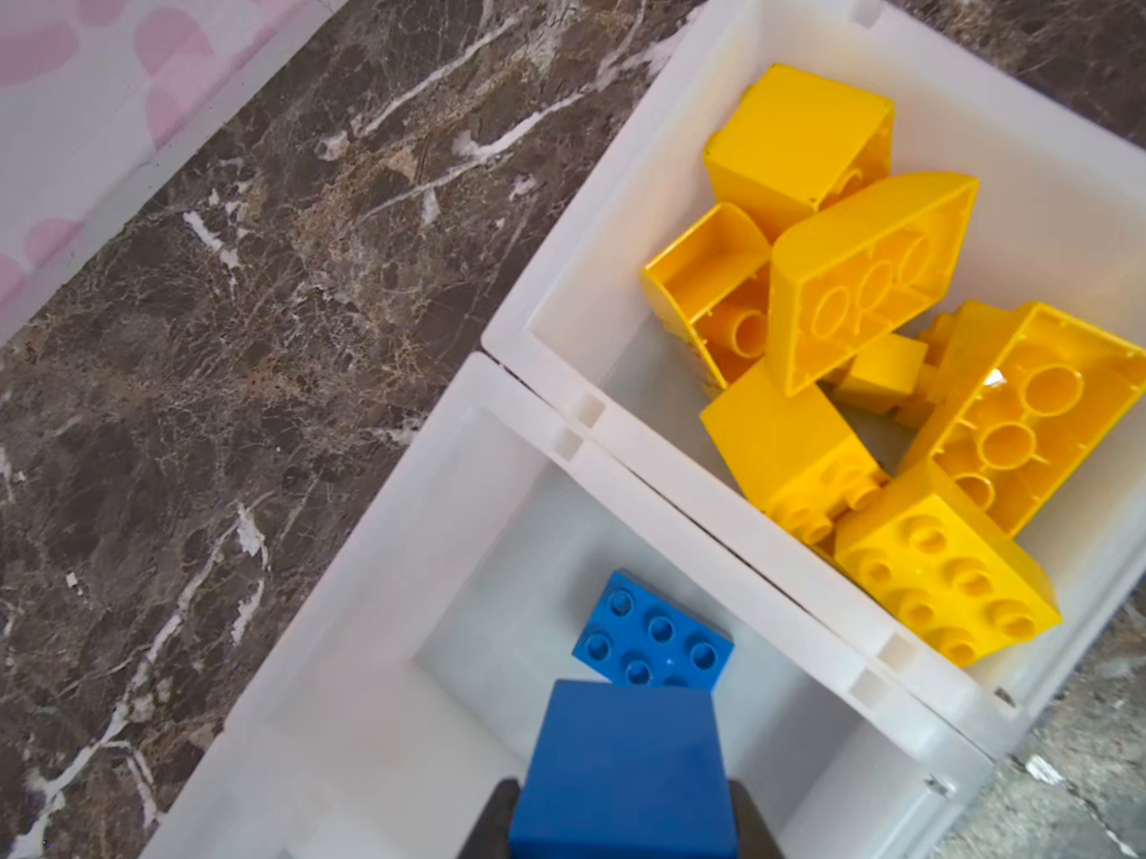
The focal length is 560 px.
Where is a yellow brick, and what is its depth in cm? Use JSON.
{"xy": [921, 548], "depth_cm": 14.3}
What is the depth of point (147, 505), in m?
0.255
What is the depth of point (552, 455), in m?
0.140
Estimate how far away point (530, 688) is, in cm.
21.5
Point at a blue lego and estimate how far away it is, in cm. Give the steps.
Location: (624, 858)
Opposite edges: (509, 835), (736, 835)
Size in pixels = 736 - 509 = 227 px
Actual size ≈ 3.2 cm
Distance = focal length × actual size / size in pixels = 560 × 3.2 / 227 = 7.9 cm
